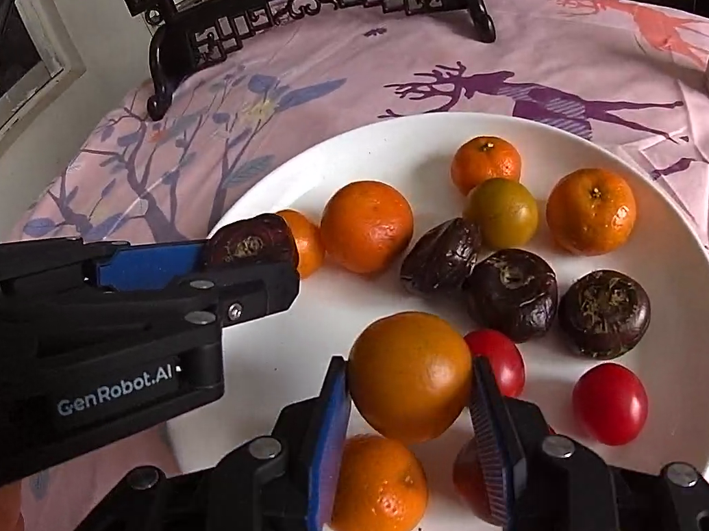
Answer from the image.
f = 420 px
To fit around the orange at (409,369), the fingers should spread 3.5 centimeters.
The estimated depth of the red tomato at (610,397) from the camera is 13.5 centimeters.
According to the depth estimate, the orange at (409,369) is 10.6 centimeters from the camera.
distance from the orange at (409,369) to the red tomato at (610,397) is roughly 8.1 centimeters
